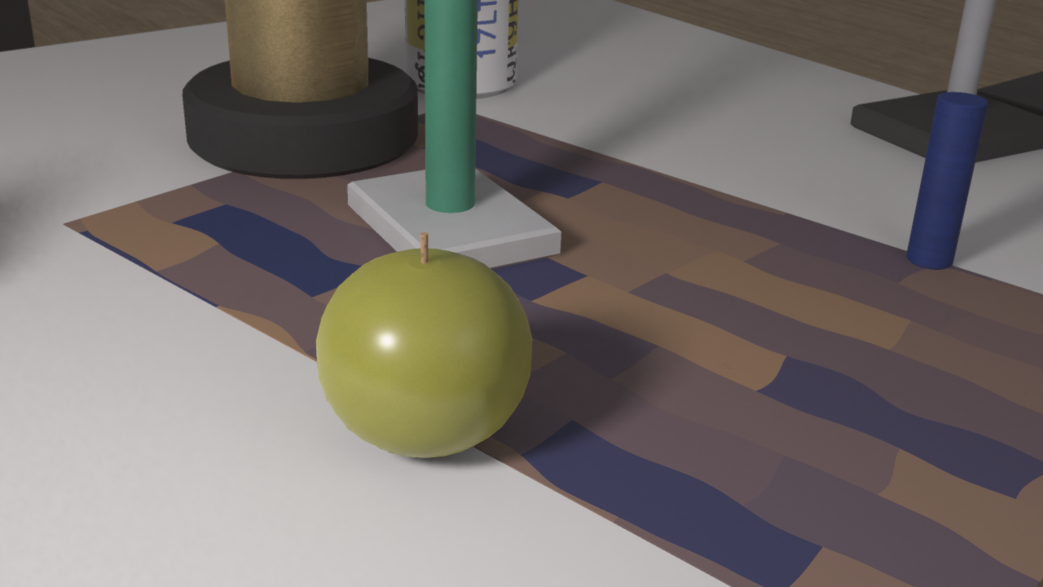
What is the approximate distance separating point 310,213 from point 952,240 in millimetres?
310

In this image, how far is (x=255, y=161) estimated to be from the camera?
2.043 feet

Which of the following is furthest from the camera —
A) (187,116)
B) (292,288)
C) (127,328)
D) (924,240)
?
(187,116)

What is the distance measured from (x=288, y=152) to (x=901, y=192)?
33.1 centimetres

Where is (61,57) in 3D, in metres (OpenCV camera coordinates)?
(-0.320, -0.164, 0.819)

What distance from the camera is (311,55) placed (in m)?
0.626

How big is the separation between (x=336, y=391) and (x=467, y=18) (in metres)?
0.209

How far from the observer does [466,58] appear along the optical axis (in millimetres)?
526

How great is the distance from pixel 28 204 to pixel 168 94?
185 millimetres

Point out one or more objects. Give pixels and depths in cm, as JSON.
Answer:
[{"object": "cylinder", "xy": [946, 179], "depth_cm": 53.3}]

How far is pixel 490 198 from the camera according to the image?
57.5 cm

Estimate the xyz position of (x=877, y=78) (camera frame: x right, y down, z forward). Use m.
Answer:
(1.059, -0.638, 3.500)

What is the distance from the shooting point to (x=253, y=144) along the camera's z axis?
61.8 cm

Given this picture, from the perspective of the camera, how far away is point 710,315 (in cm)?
50.5

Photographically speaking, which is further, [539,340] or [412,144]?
[412,144]

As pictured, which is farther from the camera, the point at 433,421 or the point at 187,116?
the point at 187,116

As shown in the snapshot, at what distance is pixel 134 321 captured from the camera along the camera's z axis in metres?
0.485

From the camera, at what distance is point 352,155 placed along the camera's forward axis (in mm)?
630
